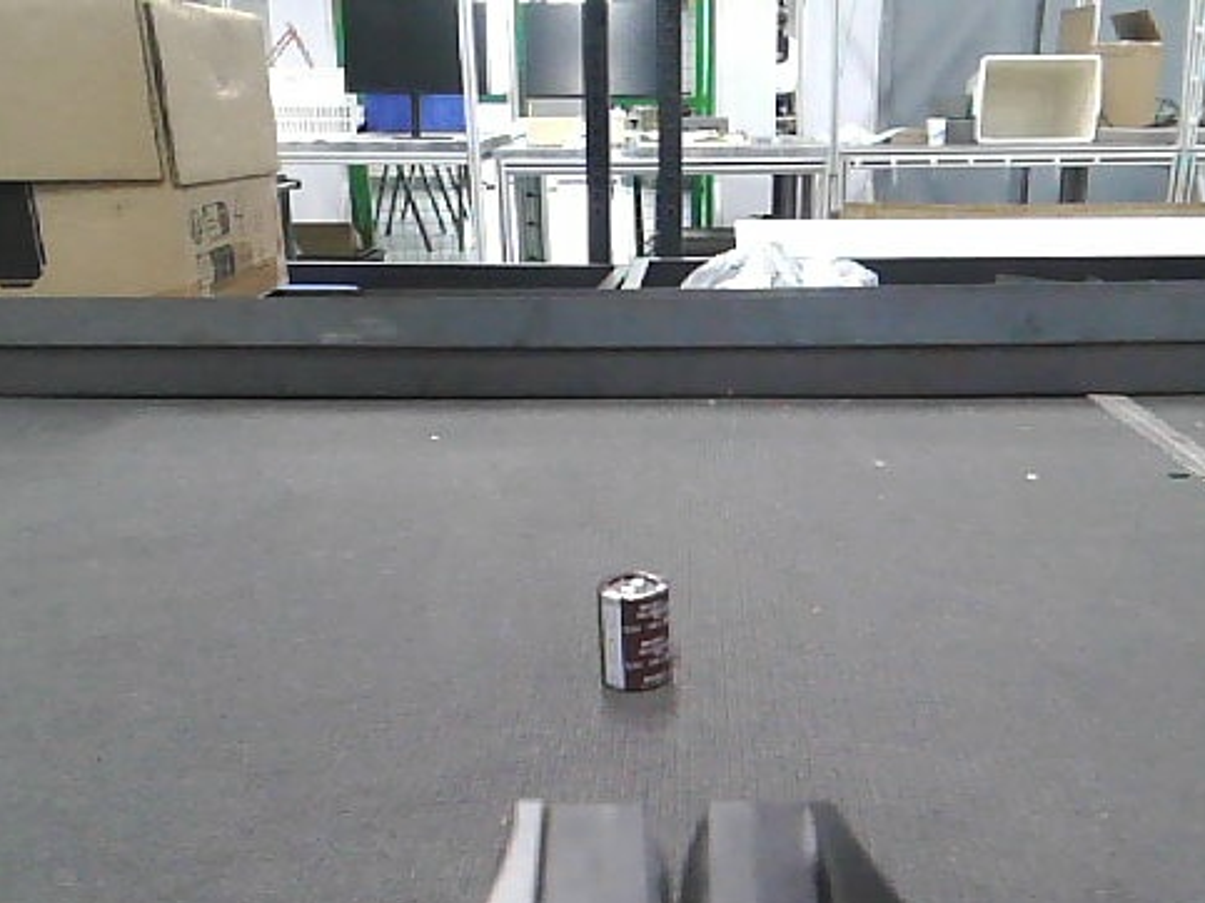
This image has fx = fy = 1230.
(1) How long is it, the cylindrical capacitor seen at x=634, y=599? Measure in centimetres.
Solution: Looks like 5 cm.
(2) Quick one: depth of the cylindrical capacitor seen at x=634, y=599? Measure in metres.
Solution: Approximately 0.48 m.
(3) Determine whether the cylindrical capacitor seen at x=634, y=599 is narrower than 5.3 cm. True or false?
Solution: true
